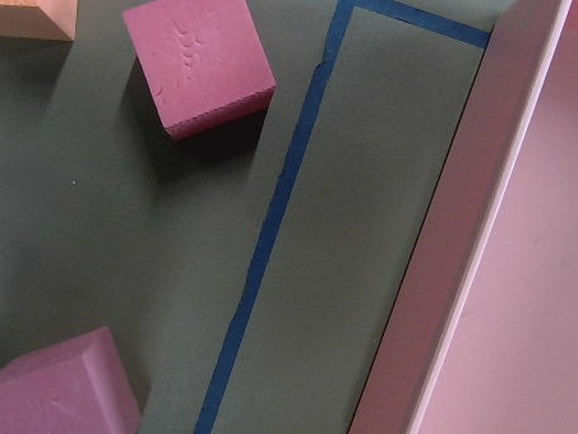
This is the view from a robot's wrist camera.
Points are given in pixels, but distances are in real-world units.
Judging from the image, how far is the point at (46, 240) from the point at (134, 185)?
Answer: They're about 6.1 cm apart.
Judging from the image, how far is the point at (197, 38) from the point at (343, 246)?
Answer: They're about 14.8 cm apart.
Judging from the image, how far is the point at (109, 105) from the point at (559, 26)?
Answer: They're about 23.6 cm apart.
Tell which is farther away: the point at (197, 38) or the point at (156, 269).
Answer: It would be the point at (156, 269).
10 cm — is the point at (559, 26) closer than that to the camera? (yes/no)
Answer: no
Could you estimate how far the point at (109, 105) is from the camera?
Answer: It's roughly 34.0 cm from the lens.
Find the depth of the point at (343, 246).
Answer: About 35.6 cm.
